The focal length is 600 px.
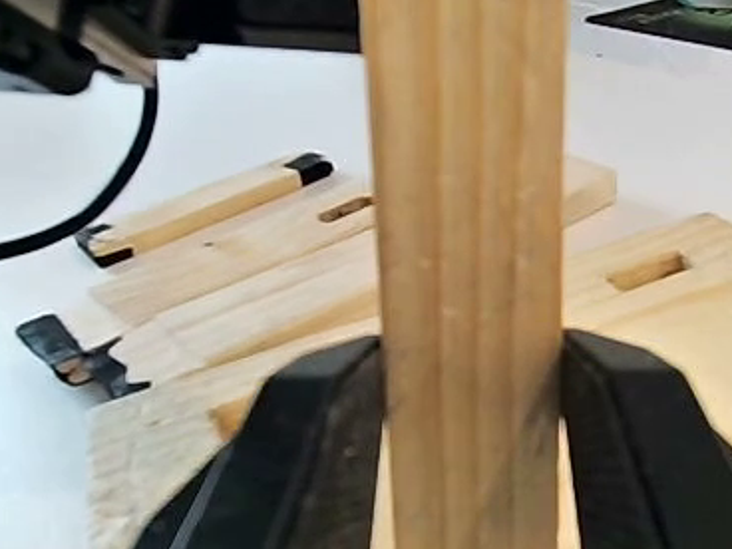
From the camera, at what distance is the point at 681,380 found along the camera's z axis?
7.0 centimetres

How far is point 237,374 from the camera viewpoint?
0.624 feet

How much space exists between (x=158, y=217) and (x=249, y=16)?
232 millimetres

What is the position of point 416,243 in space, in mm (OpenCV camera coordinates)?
(8, -4, 89)

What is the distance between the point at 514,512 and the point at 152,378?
0.471 feet

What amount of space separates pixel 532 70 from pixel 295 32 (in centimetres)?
4.2

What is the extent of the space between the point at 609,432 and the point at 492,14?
2.23 inches

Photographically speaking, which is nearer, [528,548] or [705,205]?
[528,548]

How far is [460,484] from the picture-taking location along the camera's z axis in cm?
9.4

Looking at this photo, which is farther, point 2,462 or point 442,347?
point 2,462

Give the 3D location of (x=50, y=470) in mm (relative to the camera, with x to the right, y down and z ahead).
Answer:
(-98, 62, 200)

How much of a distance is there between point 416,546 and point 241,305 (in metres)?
0.15

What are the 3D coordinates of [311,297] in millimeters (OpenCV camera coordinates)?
(-20, 9, 228)

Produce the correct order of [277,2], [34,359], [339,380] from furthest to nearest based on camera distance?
1. [34,359]
2. [277,2]
3. [339,380]

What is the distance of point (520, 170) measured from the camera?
85 mm

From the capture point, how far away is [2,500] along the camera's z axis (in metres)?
0.19

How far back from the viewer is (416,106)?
0.09m

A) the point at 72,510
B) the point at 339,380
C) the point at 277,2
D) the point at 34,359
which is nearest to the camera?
the point at 339,380

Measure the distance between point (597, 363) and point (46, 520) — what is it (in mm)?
172

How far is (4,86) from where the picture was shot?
0.11m

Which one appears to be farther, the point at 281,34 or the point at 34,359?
the point at 34,359

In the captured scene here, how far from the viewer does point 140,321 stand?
0.23 metres

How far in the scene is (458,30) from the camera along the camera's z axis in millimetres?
84
